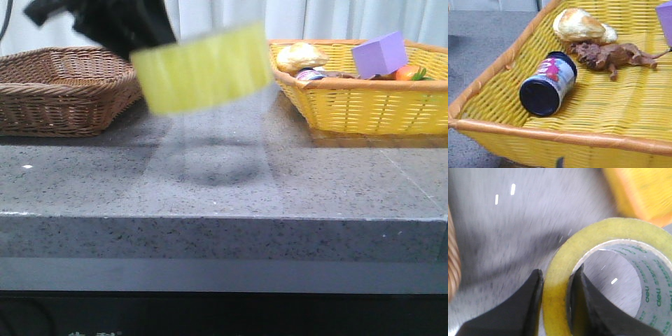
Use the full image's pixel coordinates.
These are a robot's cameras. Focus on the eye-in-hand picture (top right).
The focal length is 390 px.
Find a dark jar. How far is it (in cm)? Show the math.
Pixel: (549, 84)
Opposite edges: (536, 72), (564, 98)
Size in the image = √((564 - 536)² + (98 - 72)²) = 38 px
Actual size ≈ 4.2 cm
Depth = focal length · actual size / size in the image = 390 · 4.2 / 38 = 43.1 cm
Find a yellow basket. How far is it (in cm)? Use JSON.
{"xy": [611, 146], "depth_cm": 28.9}
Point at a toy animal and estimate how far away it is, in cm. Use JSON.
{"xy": [615, 57], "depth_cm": 51.2}
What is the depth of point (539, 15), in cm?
56.5
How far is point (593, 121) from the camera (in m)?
0.42
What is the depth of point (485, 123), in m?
0.32
